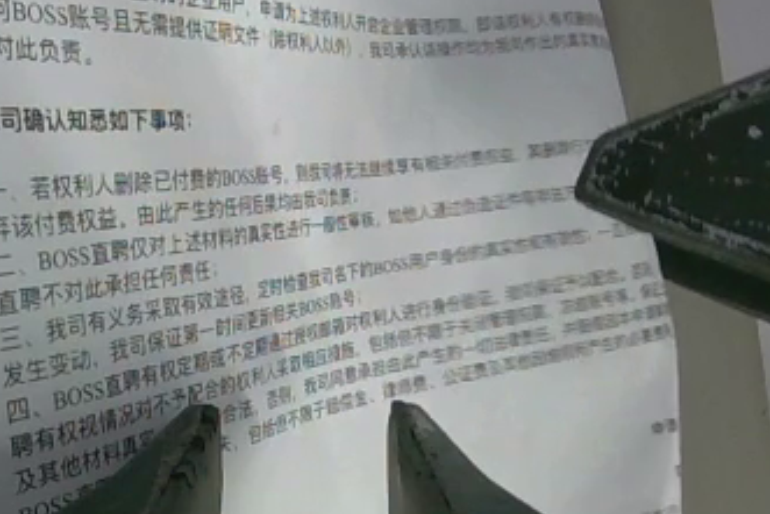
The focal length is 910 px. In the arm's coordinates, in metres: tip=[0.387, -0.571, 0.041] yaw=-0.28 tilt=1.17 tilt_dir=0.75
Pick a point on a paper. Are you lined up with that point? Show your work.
Paper: pixel (238, 98)
Where the gripper would land if lowered vertically: (235, 420)
Gap right in the image ≈ -0.002 m
Gap up in the image ≈ 0.055 m
Image right, in the arm's axes = (cos(yaw), sin(yaw)) = (cos(-0.28), sin(-0.28)) = (0.961, -0.276)
Image up, in the arm's axes = (-sin(yaw), cos(yaw)) = (0.276, 0.961)
Move = gap right × image right + gap up × image up = -0.002 × (0.961, -0.276) + 0.055 × (0.276, 0.961) = (0.013, 0.053) m
Goal = tip + move = (0.387, -0.571) + (0.013, 0.053) = (0.400, -0.518) m
Length of the move = √(0.013² + 0.053²) = 0.055 m
Lined up (within 0.02 m)? 0.055 ≥ 0.02, so no
